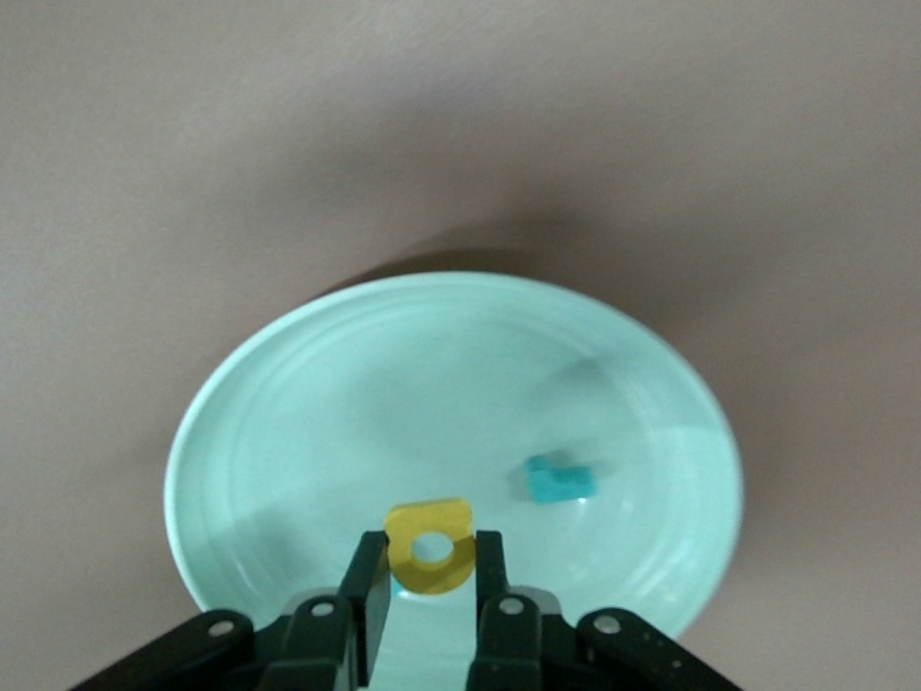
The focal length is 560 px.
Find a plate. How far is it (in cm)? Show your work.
Pixel: (418, 387)
Endpoints: (172, 445), (736, 457)
Apparent size = sqrt((736 - 172)^2 + (457 - 445)^2) = 564 px
Actual size: about 18.1 cm
Depth = focal length * actual size / apparent size = 560 * 18.1 / 564 = 18.0 cm
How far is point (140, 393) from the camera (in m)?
0.194
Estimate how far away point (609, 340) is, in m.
0.170
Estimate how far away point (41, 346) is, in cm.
18.5
